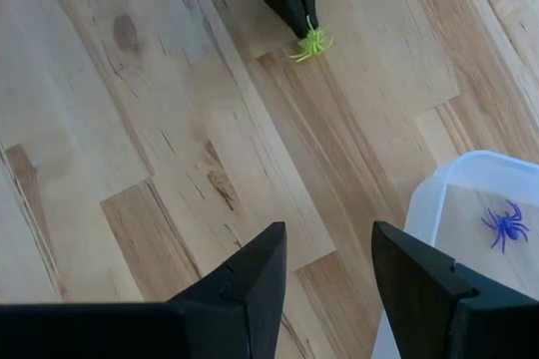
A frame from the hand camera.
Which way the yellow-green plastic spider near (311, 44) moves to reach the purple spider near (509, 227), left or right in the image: right.
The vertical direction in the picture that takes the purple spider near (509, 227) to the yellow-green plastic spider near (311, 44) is up.
